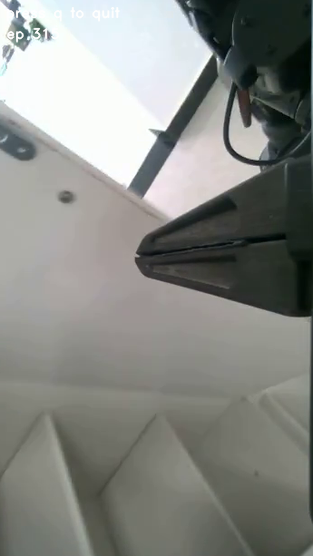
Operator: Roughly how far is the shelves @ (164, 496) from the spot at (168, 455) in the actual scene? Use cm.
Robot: 6.3 centimetres
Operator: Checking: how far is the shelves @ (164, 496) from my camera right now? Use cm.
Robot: 51.0 centimetres
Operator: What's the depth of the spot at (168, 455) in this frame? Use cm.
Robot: 53.8 centimetres
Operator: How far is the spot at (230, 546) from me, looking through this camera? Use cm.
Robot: 42.6 centimetres
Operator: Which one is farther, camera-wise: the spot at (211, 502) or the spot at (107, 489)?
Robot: The spot at (107, 489)
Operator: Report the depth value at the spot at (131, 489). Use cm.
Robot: 55.0 centimetres
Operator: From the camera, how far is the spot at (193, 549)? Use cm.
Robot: 45.7 centimetres
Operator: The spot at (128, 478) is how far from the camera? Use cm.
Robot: 56.3 centimetres
